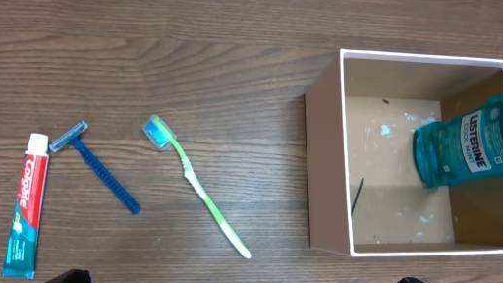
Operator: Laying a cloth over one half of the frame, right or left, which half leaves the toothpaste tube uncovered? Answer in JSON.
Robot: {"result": "right"}
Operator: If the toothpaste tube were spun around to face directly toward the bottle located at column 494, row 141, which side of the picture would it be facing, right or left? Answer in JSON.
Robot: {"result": "right"}
